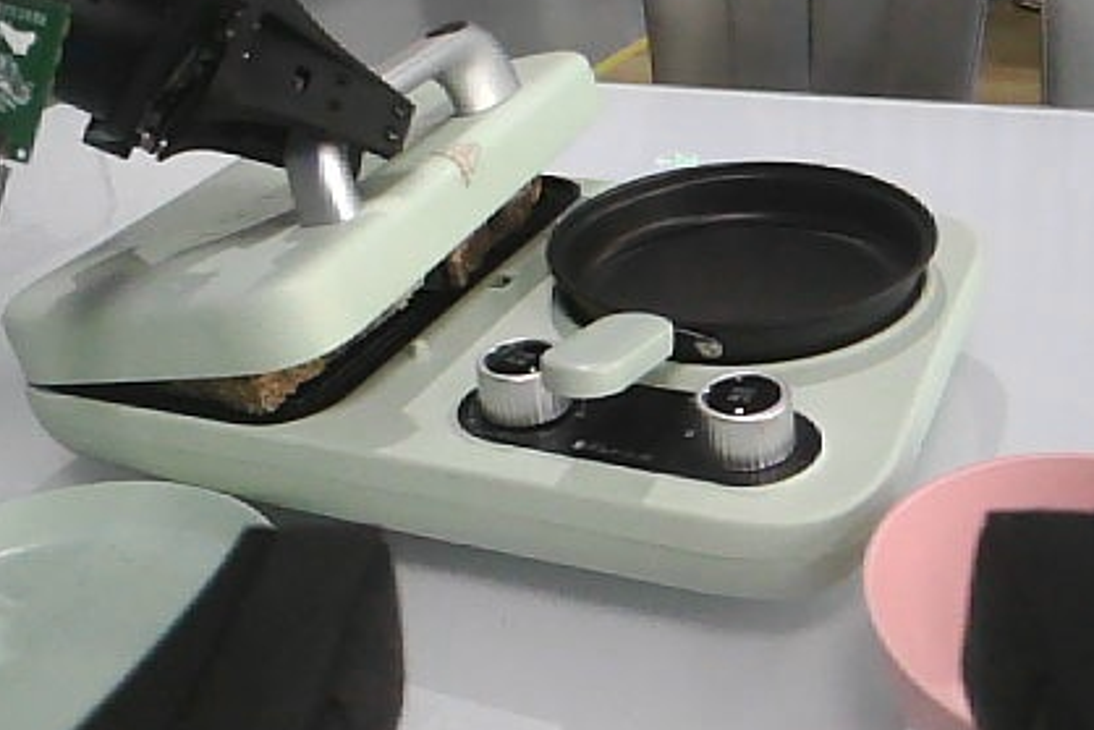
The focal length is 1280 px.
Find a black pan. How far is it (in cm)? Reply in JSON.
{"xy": [773, 260], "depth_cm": 57.0}
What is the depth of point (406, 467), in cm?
44.5
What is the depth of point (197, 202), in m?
0.547
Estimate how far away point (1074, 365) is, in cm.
57.7
